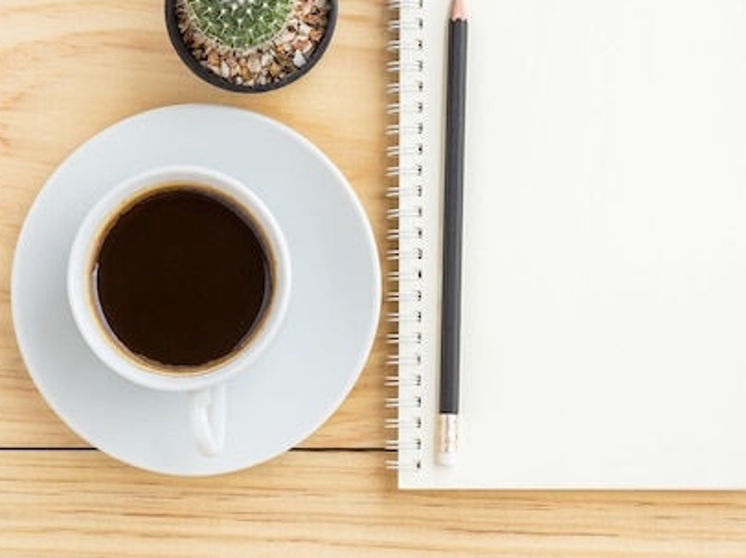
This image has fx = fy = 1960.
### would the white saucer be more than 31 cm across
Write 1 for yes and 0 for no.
0

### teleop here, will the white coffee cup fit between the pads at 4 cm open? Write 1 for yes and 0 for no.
0

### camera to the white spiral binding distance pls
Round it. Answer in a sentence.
It's roughly 76 cm from the lens.

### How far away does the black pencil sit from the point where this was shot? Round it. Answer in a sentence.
The camera is 75 cm from the black pencil.

